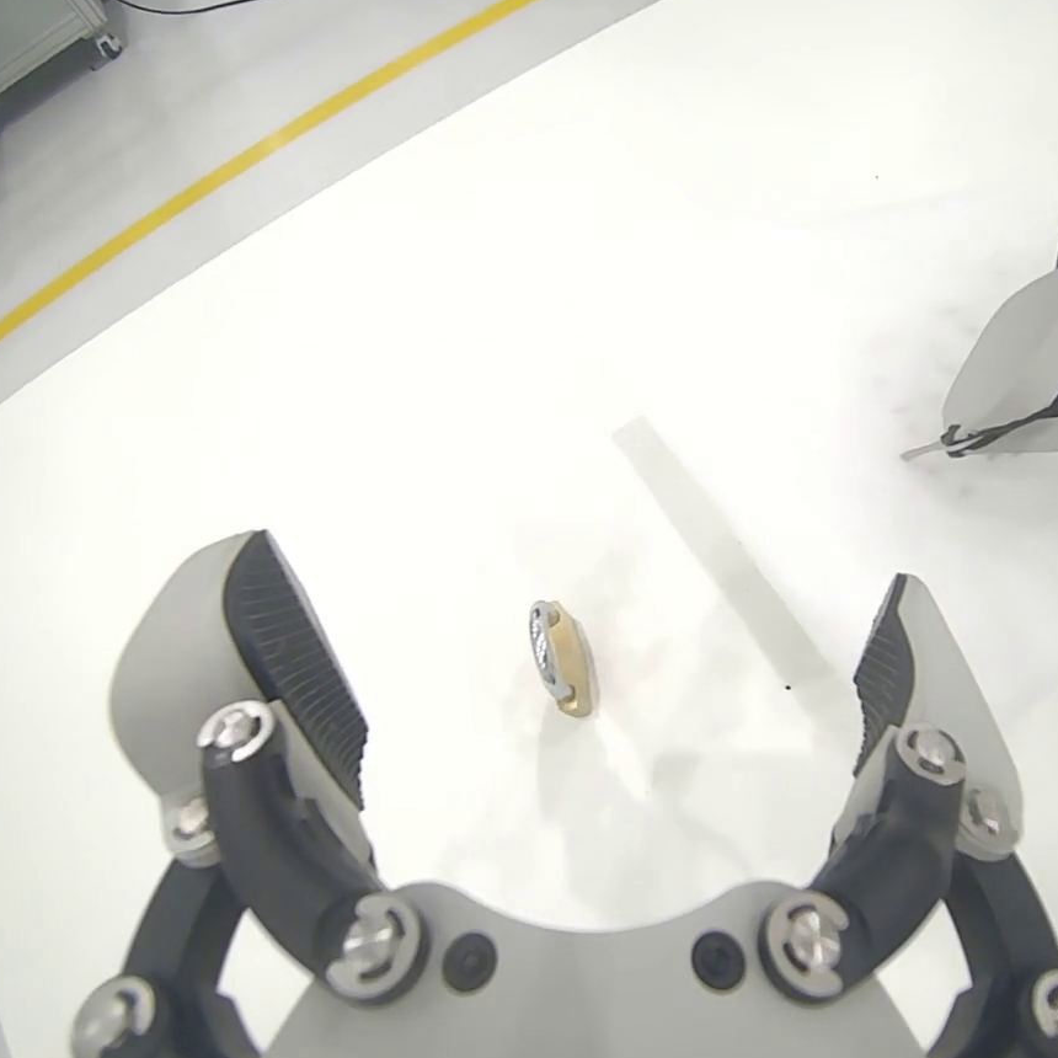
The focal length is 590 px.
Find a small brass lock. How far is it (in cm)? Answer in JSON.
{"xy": [562, 674], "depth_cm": 21.1}
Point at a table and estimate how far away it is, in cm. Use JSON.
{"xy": [707, 213], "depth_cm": 34.0}
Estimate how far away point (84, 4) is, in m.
1.895
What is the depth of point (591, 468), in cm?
29.7
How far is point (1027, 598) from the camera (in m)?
0.247
